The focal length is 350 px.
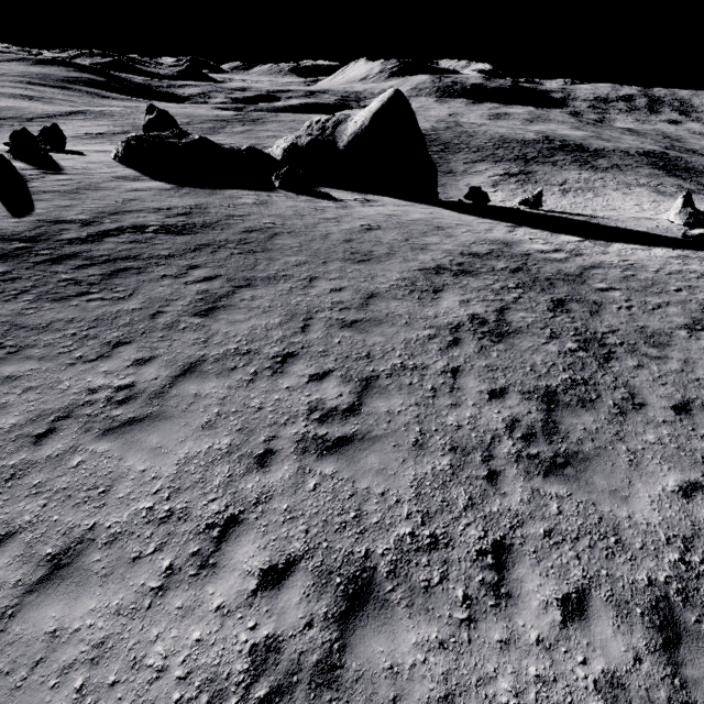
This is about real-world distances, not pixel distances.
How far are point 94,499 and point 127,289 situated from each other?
7.02 metres

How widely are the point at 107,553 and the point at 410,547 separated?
4379mm

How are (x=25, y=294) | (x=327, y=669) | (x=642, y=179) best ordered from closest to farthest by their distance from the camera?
(x=327, y=669)
(x=25, y=294)
(x=642, y=179)

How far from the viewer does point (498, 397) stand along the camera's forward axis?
7941 mm

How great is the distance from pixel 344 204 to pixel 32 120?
70989 mm

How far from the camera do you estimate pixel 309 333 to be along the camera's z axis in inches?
371

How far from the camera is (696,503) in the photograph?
614 cm

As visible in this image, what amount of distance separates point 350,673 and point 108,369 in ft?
24.6

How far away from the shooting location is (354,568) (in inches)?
198

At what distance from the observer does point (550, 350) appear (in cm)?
945

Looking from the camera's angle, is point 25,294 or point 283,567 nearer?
point 283,567

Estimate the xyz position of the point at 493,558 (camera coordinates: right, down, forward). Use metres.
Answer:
(2.11, 3.07, 5.24)

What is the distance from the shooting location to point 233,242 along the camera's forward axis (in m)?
13.6

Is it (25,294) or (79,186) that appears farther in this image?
(79,186)

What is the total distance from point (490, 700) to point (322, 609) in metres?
2.13

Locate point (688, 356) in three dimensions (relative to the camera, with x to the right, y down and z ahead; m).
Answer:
(9.10, 0.13, 9.53)

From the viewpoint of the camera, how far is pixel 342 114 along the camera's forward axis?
27.2m

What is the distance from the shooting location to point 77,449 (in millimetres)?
6316

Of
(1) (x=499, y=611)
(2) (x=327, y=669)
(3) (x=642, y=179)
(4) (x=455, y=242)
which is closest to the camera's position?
(2) (x=327, y=669)

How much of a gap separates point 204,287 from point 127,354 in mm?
3380

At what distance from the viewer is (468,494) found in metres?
6.04

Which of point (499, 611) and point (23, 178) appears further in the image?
point (23, 178)

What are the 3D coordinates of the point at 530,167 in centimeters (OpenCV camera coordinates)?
(2796, -2882, 5506)
